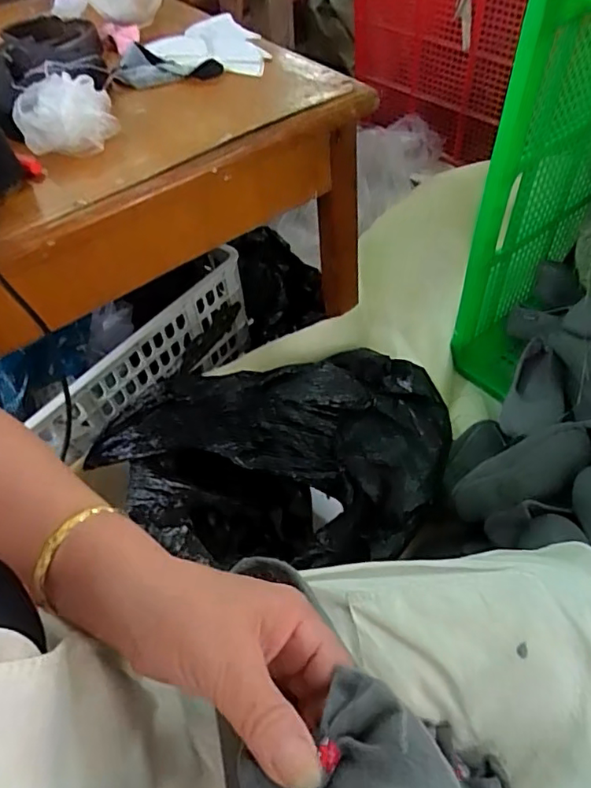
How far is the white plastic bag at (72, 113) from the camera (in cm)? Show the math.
Opposite edges: (12, 117), (116, 118)
Physical size ≈ 10.7 cm
Apparent size = sqrt((116 - 12)^2 + (118 - 117)^2) = 104 px
Focal length ≈ 550 px
Distance from the camera = focal length * physical size / apparent size = 550 * 10.7 / 104 = 56.6 cm
